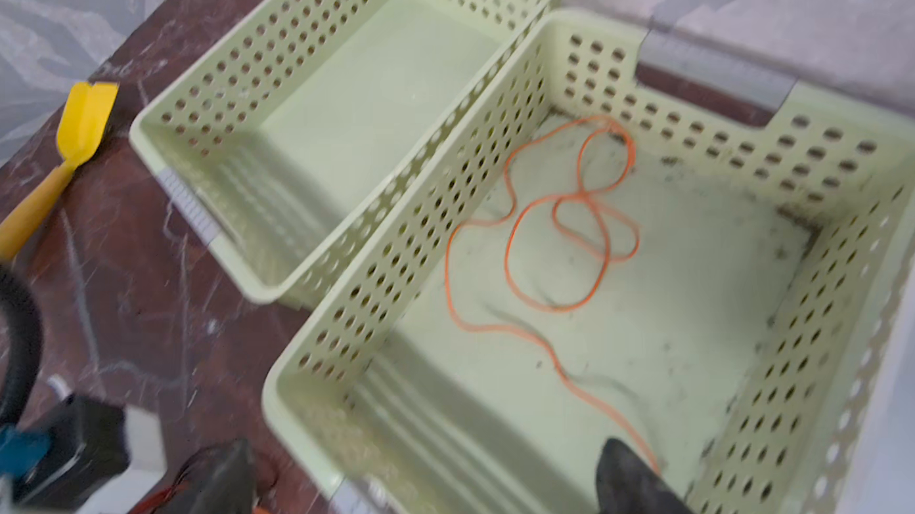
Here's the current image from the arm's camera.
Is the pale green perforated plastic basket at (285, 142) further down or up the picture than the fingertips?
The pale green perforated plastic basket at (285, 142) is further up in the picture.

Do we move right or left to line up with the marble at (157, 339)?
Left, no doubt.

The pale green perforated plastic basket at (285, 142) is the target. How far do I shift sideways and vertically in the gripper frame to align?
It's 12.0 centimeters left and 5.0 centimeters down in the gripper's frame.

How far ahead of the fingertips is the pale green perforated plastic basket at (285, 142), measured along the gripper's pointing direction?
Something like 33.2 centimeters.

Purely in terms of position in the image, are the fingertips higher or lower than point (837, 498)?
In the image, the fingertips appear higher than point (837, 498).

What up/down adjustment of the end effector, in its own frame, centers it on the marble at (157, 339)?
The up/down offset of the marble at (157, 339) from the tool axis, in the gripper's own frame, is 16.7 centimeters down.

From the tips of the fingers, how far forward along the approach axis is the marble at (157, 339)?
Roughly 21.7 centimeters ahead of the tips.

